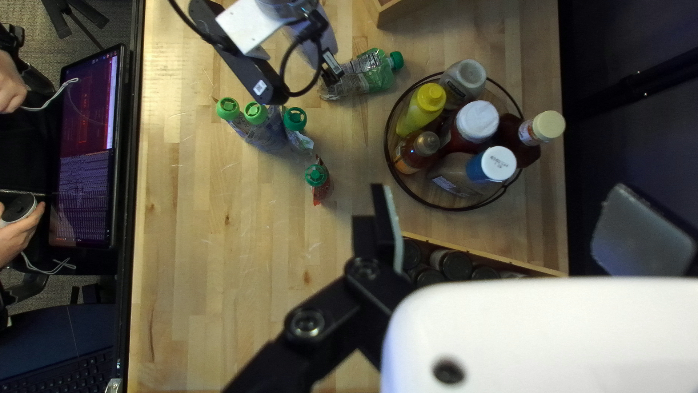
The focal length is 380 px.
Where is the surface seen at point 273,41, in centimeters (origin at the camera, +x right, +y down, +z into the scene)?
(-12.5, -27.4, 70.0)

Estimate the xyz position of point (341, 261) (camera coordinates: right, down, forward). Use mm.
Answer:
(0, 125, 671)

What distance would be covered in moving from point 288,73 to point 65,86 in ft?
1.511

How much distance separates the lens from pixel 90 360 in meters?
0.831

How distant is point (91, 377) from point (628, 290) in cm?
103.1

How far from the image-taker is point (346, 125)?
0.690m

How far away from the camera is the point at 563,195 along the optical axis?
2.248 feet

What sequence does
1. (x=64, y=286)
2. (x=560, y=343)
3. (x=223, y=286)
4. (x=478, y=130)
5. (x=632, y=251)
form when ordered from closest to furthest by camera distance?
(x=560, y=343) → (x=632, y=251) → (x=478, y=130) → (x=223, y=286) → (x=64, y=286)

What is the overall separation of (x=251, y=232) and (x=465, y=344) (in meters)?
0.626

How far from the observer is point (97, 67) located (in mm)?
711

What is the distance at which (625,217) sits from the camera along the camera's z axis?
14.0 cm

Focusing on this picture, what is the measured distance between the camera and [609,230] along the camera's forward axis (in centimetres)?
14.9

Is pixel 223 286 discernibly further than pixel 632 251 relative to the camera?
Yes

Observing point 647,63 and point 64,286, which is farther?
point 64,286

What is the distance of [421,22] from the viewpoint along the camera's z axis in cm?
70.7

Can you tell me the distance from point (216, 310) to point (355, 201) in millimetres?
309

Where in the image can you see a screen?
(86, 153)

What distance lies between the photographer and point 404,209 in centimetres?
67.9
